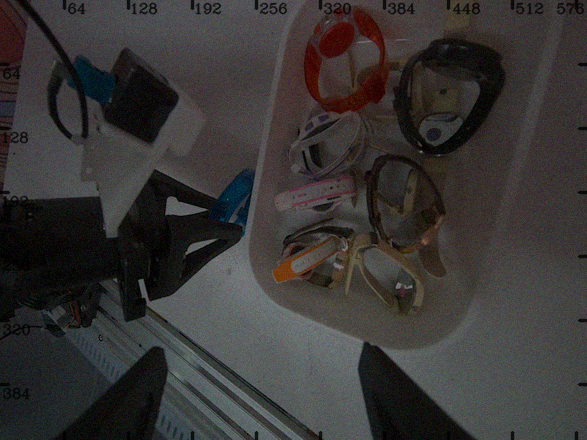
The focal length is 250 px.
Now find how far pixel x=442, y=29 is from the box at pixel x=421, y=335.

about 0.221 m

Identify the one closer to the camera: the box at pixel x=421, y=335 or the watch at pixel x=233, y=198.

the box

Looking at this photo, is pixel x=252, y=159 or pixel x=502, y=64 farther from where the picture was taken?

pixel x=252, y=159

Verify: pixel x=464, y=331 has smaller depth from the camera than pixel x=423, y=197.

yes

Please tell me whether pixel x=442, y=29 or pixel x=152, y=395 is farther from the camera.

pixel x=442, y=29

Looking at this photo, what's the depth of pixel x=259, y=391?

about 0.280 m

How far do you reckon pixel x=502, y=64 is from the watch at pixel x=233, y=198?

about 0.212 m

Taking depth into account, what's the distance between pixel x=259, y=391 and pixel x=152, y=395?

about 0.246 m

